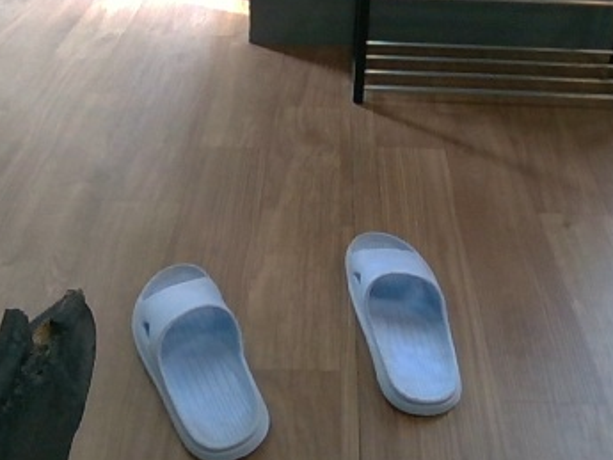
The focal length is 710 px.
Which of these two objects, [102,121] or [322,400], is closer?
[322,400]

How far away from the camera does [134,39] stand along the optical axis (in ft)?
4.545

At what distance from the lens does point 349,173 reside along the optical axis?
3.300 feet

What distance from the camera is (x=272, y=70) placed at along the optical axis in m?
1.273

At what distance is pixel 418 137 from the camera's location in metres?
1.080

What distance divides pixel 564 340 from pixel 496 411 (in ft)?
0.410

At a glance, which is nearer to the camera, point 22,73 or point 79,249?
point 79,249

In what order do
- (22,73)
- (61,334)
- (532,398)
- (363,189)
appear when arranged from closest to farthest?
(61,334)
(532,398)
(363,189)
(22,73)

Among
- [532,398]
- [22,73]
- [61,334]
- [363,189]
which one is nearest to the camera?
[61,334]

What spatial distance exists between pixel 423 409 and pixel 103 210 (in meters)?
0.495

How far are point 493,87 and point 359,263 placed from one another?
555 mm

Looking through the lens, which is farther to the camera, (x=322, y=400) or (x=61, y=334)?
(x=322, y=400)

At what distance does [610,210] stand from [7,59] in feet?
3.561

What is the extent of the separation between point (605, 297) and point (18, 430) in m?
0.822

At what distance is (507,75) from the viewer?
126.0 centimetres

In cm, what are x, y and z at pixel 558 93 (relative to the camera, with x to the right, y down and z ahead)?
(43.4, -23.6, 119.8)

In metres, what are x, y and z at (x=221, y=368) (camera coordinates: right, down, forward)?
(-0.084, 0.134, 0.709)

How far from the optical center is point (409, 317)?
763 millimetres

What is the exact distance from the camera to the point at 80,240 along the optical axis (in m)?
0.891

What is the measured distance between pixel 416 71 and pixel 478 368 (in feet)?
2.204

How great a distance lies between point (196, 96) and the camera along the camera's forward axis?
119.3cm

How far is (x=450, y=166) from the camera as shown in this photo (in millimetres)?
1016

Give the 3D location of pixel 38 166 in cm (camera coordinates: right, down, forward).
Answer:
(-39.0, -9.4, 102.5)
